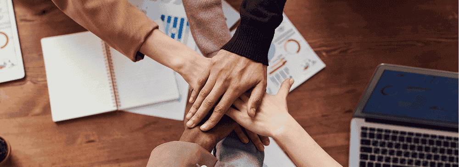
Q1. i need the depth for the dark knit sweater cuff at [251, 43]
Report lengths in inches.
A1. 23.9 inches

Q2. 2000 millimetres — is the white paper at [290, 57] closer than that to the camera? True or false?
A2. true

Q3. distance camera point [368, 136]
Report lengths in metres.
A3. 0.657 metres

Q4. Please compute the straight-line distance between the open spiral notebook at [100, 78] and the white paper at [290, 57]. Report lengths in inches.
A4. 16.6 inches

